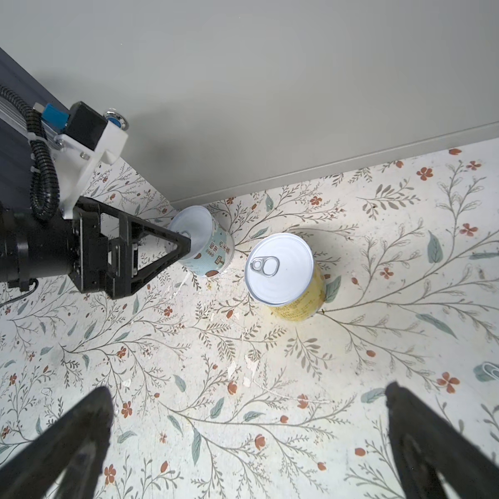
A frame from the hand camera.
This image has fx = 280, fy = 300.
**Question:** the yellow can broader than 4.2 cm
Reply YES or NO.
**Answer:** YES

**Question:** Let me know the depth of the yellow can. Use cm. Number only.
**Answer:** 27.9

